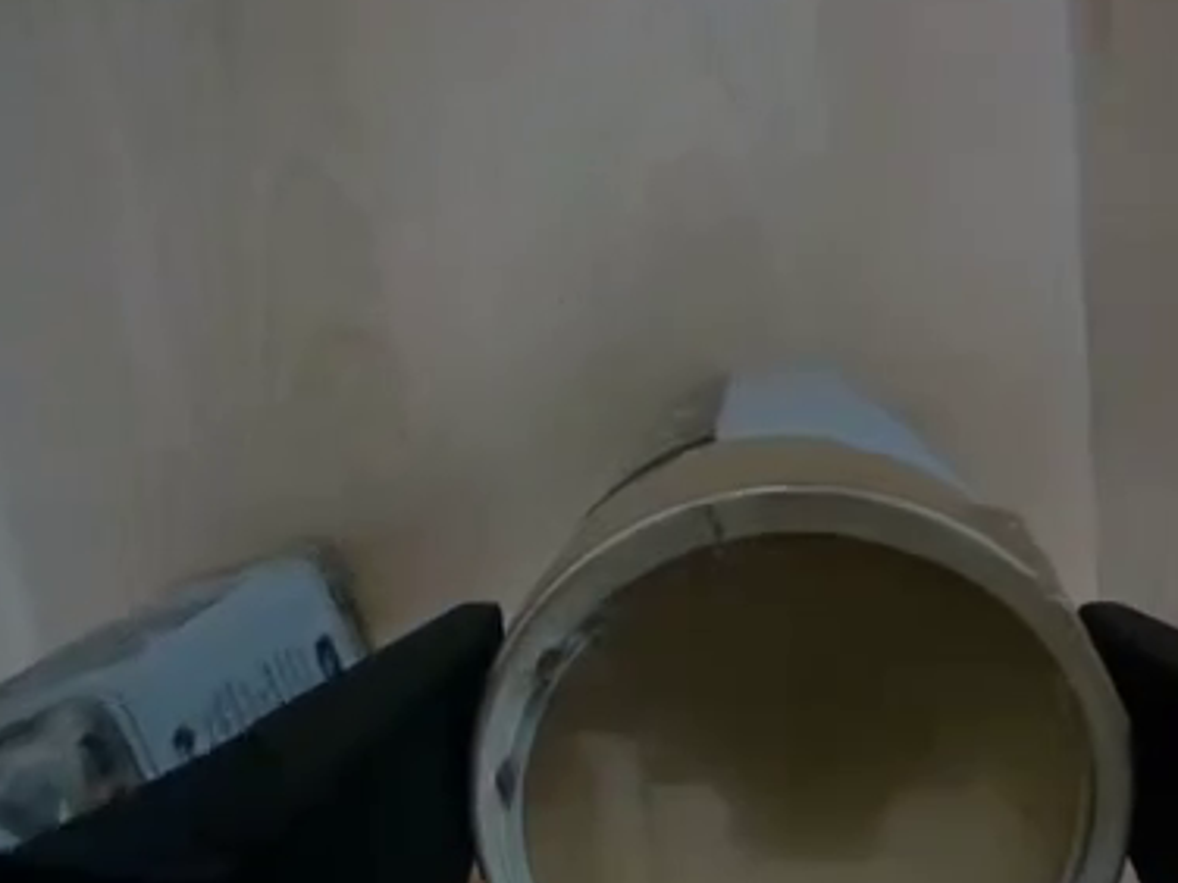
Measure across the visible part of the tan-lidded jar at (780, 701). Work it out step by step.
Actual span ≈ 5.3 cm
Edges: (487, 701), (1120, 701)
Apparent span = 1120 - 487 = 633 px
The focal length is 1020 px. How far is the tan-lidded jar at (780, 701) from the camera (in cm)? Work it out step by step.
Distance = focal length * actual span / apparent span = 1020 * 5.3 / 633 = 8.5 cm
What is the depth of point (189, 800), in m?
0.06
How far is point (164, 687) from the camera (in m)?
0.15
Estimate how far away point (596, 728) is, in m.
0.09
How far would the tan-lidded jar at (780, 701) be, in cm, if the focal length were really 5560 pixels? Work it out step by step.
Distance = focal length * actual span / apparent span = 5560 * 5.3 / 633 = 46.6 cm
